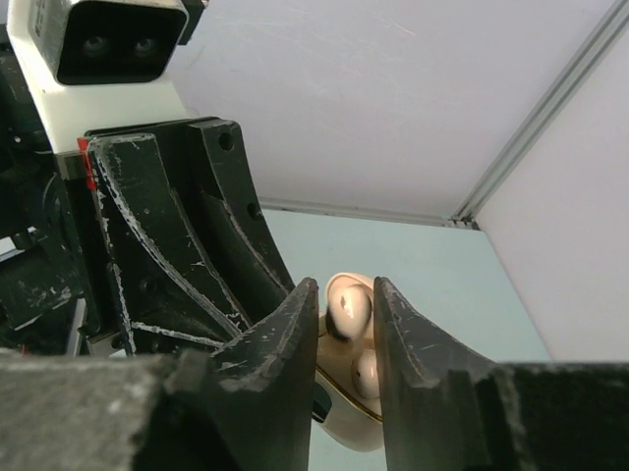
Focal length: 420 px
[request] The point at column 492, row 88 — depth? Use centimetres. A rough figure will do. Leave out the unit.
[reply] 72
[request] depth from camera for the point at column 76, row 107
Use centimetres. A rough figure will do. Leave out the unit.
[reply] 17
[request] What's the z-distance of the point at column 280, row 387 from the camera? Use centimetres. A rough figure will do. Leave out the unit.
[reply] 7
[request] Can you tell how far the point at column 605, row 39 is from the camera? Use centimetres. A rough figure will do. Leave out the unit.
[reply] 65
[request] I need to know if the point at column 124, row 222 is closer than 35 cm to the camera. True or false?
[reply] true
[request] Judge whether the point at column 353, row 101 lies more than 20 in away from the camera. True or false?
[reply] true
